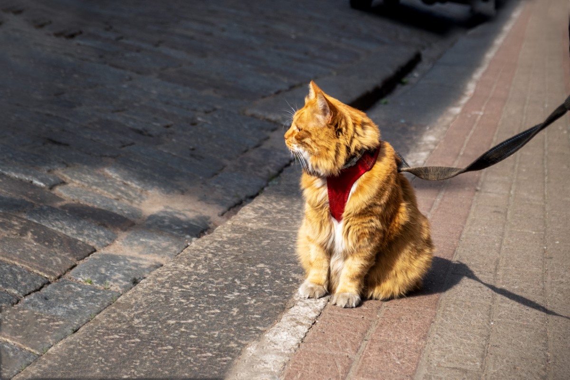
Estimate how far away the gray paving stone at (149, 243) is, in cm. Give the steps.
Endpoints: (120, 239), (182, 250)
Actual size ≈ 35.6 cm
Apparent size = √((182 − 120)² + (250 − 239)²) = 63 px
Focal length ≈ 570 px
Distance = focal length × actual size ÷ apparent size = 570 × 35.6 ÷ 63 = 322.1 cm
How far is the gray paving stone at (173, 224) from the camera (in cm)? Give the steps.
Endpoints: (149, 215), (206, 230)
Actual size ≈ 35.9 cm
Apparent size = √((206 − 149)² + (230 − 215)²) = 59 px
Distance = focal length × actual size ÷ apparent size = 570 × 35.9 ÷ 59 = 346.8 cm
